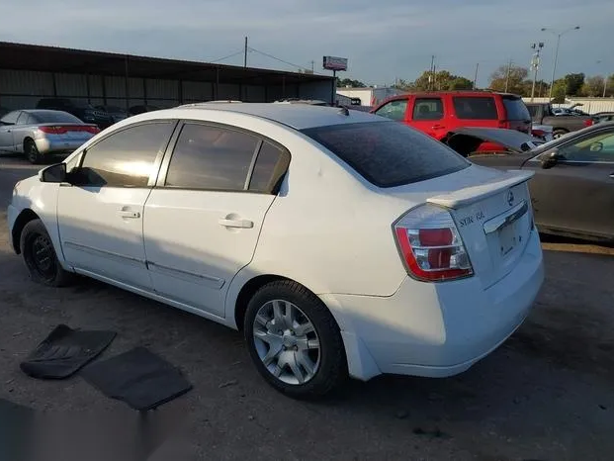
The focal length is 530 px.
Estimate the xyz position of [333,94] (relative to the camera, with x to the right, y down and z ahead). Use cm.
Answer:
(200, -1017, 3994)

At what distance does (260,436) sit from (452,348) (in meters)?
1.06

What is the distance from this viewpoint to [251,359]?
3421 millimetres

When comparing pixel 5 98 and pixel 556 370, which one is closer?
pixel 556 370

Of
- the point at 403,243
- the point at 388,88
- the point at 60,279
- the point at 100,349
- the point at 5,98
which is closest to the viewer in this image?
the point at 403,243

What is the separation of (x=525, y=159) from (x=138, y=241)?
15.2ft

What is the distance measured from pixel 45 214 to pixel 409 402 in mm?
3306

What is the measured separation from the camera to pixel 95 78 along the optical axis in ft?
115

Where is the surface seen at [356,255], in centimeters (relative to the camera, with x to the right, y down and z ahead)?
(24, 12, 263)

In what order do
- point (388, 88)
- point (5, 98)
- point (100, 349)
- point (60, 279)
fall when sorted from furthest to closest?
point (388, 88), point (5, 98), point (60, 279), point (100, 349)

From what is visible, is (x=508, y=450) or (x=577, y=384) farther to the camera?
(x=577, y=384)

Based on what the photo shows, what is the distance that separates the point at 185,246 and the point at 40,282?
89.2 inches

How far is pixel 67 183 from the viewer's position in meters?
4.23

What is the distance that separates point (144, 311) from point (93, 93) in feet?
114

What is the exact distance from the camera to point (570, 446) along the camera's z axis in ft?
8.67

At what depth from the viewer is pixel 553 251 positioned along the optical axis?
6.03 m

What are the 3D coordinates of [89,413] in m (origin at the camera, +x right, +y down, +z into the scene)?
(-1.19, 0.99, 2.91)

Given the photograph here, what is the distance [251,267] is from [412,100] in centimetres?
911

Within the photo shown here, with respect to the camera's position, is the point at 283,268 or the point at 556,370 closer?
the point at 283,268

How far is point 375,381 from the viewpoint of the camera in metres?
3.26

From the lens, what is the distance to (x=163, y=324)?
13.2 feet

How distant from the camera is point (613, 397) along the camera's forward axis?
10.1 ft

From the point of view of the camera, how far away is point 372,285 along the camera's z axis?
2.61 metres
